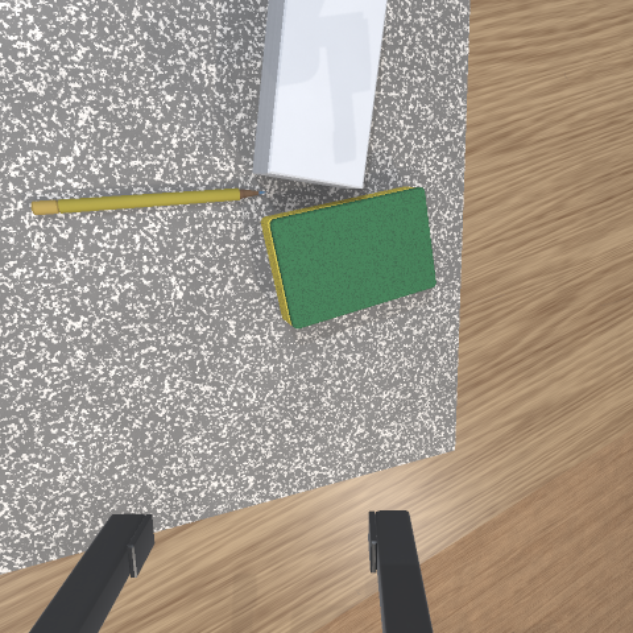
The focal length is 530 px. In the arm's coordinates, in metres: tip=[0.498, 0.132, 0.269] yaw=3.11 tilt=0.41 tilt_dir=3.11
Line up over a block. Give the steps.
Block: pixel (318, 90)
Going straight down, the gripper lands at: (173, 338)
Gap right in the image ≈ 0.083 m
Gap up in the image ≈ 0.146 m
Image right, in the arm's axes = (cos(yaw), sin(yaw)) = (cos(3.11), sin(3.11)) = (-1.000, 0.032)
Image up, in the arm's axes = (-sin(yaw), cos(yaw)) = (-0.032, -1.000)
Move = gap right × image right + gap up × image up = 0.083 × (-1.000, 0.032) + 0.146 × (-0.032, -1.000) = (-0.088, -0.143) m
Target = tip + move = (0.498, 0.132) + (-0.088, -0.143) = (0.410, -0.011) m
Distance to move = √((-0.088)² + (-0.143)²) = 0.168 m
Lined up before moving (within 0.02 m)? 0.168 ≥ 0.02, so no
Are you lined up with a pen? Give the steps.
Pen: pixel (139, 201)
Going straight down, the gripper lands at: (173, 338)
Gap right in the image ≈ -0.014 m
Gap up in the image ≈ 0.084 m
Image right, in the arm's axes = (cos(yaw), sin(yaw)) = (cos(3.11), sin(3.11)) = (-1.000, 0.032)
Image up, in the arm's axes = (-sin(yaw), cos(yaw)) = (-0.032, -1.000)
Move = gap right × image right + gap up × image up = -0.014 × (-1.000, 0.032) + 0.084 × (-0.032, -1.000) = (0.011, -0.084) m
Target = tip + move = (0.498, 0.132) + (0.011, -0.084) = (0.509, 0.048) m
Distance to move = √(0.011² + (-0.084)²) = 0.085 m
Lined up (within 0.02 m)? 0.085 ≥ 0.02, so no
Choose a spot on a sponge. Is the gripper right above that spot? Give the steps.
Sponge: pixel (350, 255)
Going straight down, the gripper lands at: (173, 338)
Gap right in the image ≈ 0.108 m
Gap up in the image ≈ 0.050 m
Image right, in the arm's axes = (cos(yaw), sin(yaw)) = (cos(3.11), sin(3.11)) = (-1.000, 0.032)
Image up, in the arm's axes = (-sin(yaw), cos(yaw)) = (-0.032, -1.000)
Move = gap right × image right + gap up × image up = 0.108 × (-1.000, 0.032) + 0.050 × (-0.032, -1.000) = (-0.110, -0.047) m
Target = tip + move = (0.498, 0.132) + (-0.110, -0.047) = (0.388, 0.085) m
Distance to move = √((-0.110)² + (-0.047)²) = 0.120 m
Lined up (within 0.02 m)? 0.120 ≥ 0.02, so no
